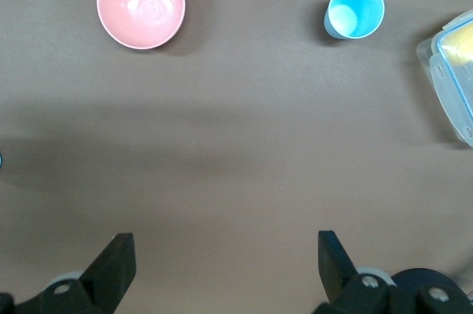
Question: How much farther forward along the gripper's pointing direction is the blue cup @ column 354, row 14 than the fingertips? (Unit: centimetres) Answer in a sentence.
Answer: Looking down the gripper's axis, the fingertips are behind the blue cup @ column 354, row 14 by 35.4 centimetres.

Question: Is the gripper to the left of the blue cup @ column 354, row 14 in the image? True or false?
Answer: true

